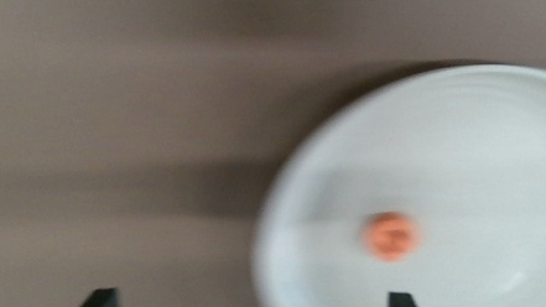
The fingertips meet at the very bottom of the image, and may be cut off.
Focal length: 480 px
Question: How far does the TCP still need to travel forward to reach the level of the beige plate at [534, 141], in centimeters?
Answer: 8 cm

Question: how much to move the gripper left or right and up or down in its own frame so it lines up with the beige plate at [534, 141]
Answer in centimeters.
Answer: Right by 13 cm and up by 5 cm

